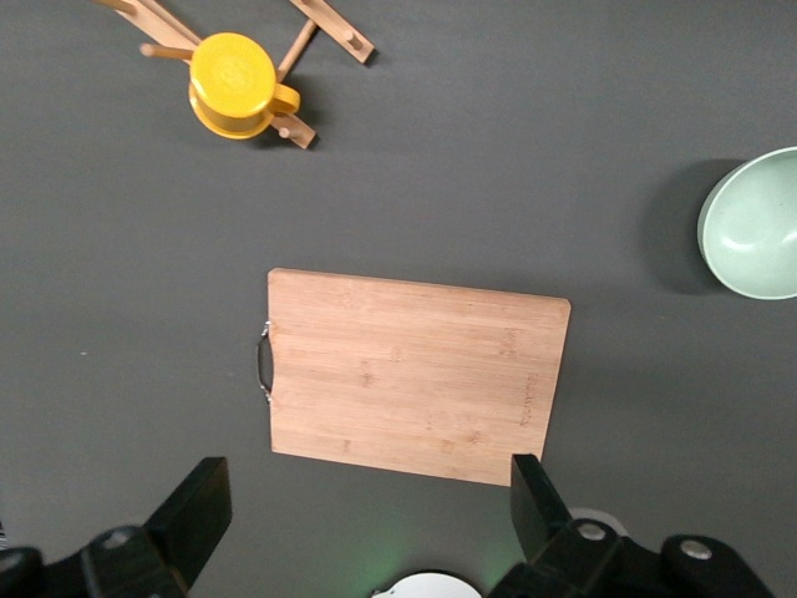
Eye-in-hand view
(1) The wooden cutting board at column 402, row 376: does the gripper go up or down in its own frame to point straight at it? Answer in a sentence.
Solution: To aim directly at the wooden cutting board at column 402, row 376, the end effector must shift, in its own frame, down.
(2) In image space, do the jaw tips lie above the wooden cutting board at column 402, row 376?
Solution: No.
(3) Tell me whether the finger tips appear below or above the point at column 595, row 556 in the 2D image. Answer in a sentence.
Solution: In the 2D image, the finger tips are above the point at column 595, row 556.
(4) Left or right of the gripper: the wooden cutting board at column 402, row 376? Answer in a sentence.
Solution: To reach the wooden cutting board at column 402, row 376, the hand has to go right.
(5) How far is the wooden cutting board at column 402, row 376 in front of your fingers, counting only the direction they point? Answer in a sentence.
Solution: The axial distance from the jaws to the wooden cutting board at column 402, row 376 is 38.7 cm.
